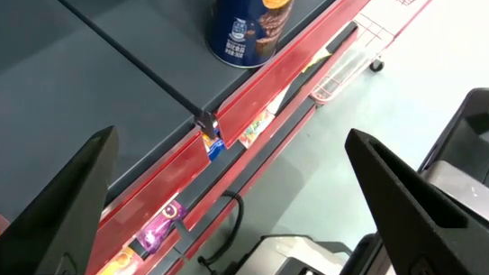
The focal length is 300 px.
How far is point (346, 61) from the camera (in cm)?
153.1
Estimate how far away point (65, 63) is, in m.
0.25
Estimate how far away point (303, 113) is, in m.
1.29
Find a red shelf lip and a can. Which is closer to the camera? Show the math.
Red shelf lip: pixel (247, 101), depth ≈ 27.5 cm
Can: pixel (253, 5), depth ≈ 21.6 cm
Compare the depths: 21.6 < 27.5
Answer: can
